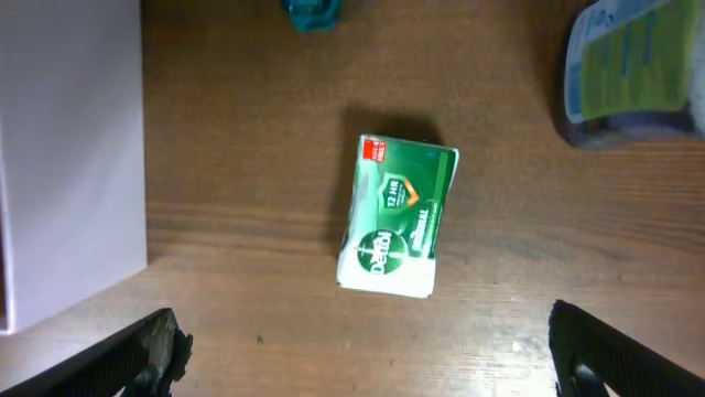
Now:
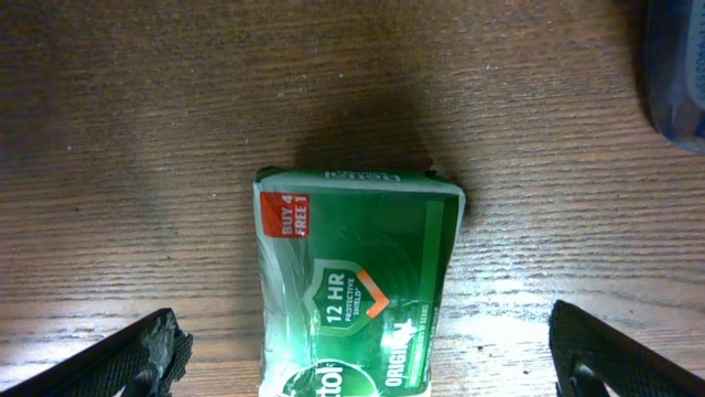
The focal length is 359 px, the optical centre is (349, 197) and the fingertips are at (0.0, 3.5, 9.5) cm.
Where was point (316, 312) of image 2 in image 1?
[382, 200]
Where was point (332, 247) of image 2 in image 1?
[394, 168]
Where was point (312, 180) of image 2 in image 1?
[387, 137]
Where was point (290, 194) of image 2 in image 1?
[377, 141]
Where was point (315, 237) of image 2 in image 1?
[387, 162]
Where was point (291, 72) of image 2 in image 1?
[377, 92]
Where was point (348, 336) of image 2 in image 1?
[396, 215]
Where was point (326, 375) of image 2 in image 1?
[382, 237]
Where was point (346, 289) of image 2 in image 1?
[398, 189]
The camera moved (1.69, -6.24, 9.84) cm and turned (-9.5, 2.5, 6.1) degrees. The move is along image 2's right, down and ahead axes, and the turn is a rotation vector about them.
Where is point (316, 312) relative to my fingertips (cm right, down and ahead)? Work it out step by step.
Same point in image 1: (382, 200)
Lens distortion: small
Corrected for the turn = (382, 200) rotated by (9.5, -2.5, -6.1) degrees = (364, 137)
Disparity in y = 137 - 312 = -175 px
Pixels from centre = 137 - 197 = -60 px
Depth = (focal length × move down - pixels from centre × move ahead) / disparity = (359 × (-6.24) - (-60) × 9.84) / (-175) = (-2240.16 - (-590.4)) / (-175) = -1649.76 / (-175) = 9.4 cm
Right of the camera = (x - centre x) × depth / focal length = (316 - 349) × 9.4 / 359 = -0.9 cm
Down from the camera = (y - centre y) × depth / focal length = (312 - 197) × 9.4 / 359 = 3.0 cm
Offset = (right, down, depth) - fingertips = (-0.9, 3.0, 9.4) - (0.0, 3.5, 9.5) = (-0.9, -0.5, -0.1) cm
Between the fingers? yes
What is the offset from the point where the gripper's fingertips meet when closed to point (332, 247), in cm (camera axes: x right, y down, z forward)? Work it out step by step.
Same point in image 1: (394, 168)
Lens distortion: small
Corrected for the turn = (394, 168) rotated by (9.5, -2.5, -6.1) degrees = (373, 103)
Disparity in y = 103 - 247 = -144 px
Pixels from centre = 103 - 197 = -94 px
Depth = (focal length × move down - pixels from centre × move ahead) / disparity = (359 × (-6.24) - (-94) × 9.84) / (-144) = (-2240.16 - (-924.96)) / (-144) = -1315.2 / (-144) = 9.1 cm
Right of the camera = (x - centre x) × depth / focal length = (332 - 349) × 9.1 / 359 = -0.4 cm
Down from the camera = (y - centre y) × depth / focal length = (247 - 197) × 9.1 / 359 = 1.3 cm
Offset = (right, down, depth) - fingertips = (-0.4, 1.3, 9.1) - (0.0, 3.5, 9.5) = (-0.4, -2.2, -0.4) cm
Between the fingers? no
